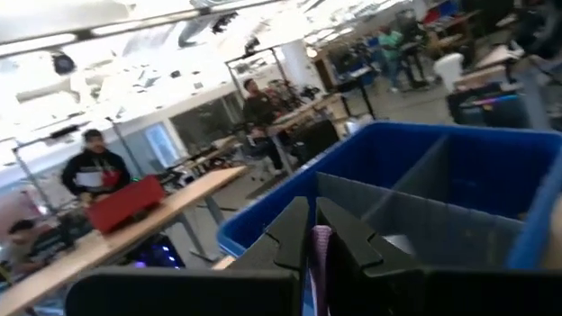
- the surface at (385,76) z-depth: 5.42 m
- dist the surface at (385,76) to the surface at (46,183): 5.34 m
- the surface at (126,31) ↔ the surface at (115,106) distance: 1.15 m
- the surface at (194,121) / the surface at (111,214) distance: 2.24 m
- nearest to cam (the surface at (126,31)|the surface at (111,214)): the surface at (111,214)
